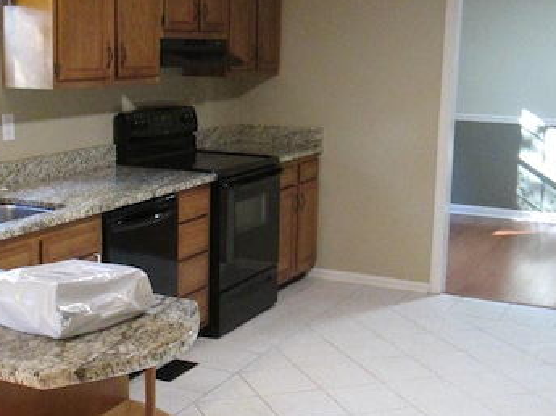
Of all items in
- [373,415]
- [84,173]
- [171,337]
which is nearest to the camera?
[171,337]

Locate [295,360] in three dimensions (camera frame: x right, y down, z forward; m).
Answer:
(0.08, 0.74, 4.34)

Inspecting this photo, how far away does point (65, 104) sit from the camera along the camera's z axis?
4332 mm

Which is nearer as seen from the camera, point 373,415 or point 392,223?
point 373,415

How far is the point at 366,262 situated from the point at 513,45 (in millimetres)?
3239

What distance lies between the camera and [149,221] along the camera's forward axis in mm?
3982

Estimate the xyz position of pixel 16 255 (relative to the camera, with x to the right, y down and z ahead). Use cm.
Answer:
(-96, 17, 318)

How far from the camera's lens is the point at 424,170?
5.56 m

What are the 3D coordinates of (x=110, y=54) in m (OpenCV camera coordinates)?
(-0.79, -0.73, 4.15)

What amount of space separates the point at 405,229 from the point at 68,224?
2754 millimetres

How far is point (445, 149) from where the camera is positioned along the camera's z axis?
5.48 m

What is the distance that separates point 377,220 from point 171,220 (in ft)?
6.38

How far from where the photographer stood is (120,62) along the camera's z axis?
13.8 ft

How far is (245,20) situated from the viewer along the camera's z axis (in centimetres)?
533

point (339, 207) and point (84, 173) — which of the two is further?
point (339, 207)

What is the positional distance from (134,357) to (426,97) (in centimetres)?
406

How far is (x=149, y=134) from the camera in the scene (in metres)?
4.86

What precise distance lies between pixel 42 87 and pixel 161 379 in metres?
1.42

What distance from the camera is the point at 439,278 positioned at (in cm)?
564

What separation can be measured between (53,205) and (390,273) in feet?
9.08

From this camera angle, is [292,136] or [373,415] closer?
[373,415]

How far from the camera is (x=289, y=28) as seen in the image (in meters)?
5.78

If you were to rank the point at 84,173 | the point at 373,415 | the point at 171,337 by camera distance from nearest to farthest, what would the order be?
1. the point at 171,337
2. the point at 373,415
3. the point at 84,173
